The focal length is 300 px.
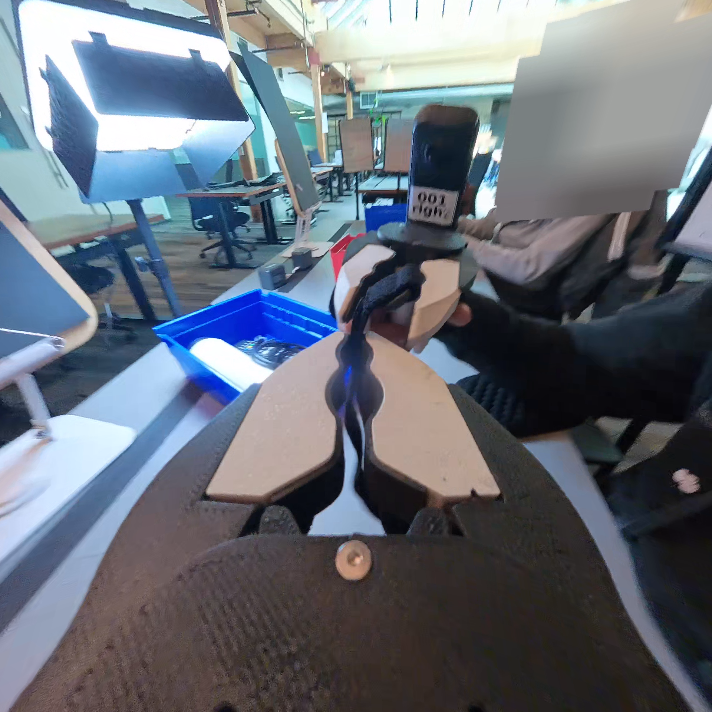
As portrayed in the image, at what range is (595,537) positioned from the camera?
0.306 m

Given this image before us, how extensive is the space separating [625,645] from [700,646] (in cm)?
32.5

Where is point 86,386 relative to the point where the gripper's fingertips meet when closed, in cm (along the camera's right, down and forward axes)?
(-151.5, 17.9, 153.6)

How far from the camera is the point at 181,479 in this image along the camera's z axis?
6.6cm

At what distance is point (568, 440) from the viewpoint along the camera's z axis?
405mm

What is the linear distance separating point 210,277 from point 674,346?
3.446 m

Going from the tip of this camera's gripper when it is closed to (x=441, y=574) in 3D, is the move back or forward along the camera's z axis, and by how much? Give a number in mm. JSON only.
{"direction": "back", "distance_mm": 96}

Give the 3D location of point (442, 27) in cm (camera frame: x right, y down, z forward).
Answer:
(136.7, -520.7, 473.7)

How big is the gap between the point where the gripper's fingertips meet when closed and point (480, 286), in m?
0.811

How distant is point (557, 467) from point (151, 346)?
2.326 meters

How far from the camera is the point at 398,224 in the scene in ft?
0.868

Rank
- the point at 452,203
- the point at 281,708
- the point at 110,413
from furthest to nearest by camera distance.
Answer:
the point at 110,413 → the point at 452,203 → the point at 281,708

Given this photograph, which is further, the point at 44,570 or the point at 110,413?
the point at 110,413

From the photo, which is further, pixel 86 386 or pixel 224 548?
pixel 86 386

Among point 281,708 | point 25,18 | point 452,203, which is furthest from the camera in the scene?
point 25,18

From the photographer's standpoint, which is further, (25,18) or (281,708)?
(25,18)

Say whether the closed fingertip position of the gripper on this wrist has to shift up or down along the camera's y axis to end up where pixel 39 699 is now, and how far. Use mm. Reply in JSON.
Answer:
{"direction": "down", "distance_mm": 54}

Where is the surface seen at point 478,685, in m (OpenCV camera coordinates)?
(0.016, 0.042, 0.038)

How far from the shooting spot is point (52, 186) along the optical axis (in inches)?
150.81

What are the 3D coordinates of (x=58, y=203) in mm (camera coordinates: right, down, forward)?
(-3883, -1993, 3893)

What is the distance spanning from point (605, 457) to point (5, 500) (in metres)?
0.780

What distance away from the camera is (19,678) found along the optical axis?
235mm

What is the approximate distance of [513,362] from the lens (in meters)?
0.372

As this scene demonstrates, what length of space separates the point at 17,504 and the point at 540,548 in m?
0.534

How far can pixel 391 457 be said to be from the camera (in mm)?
72

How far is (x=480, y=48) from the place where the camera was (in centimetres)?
475.0

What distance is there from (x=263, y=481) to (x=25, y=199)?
18.362 ft
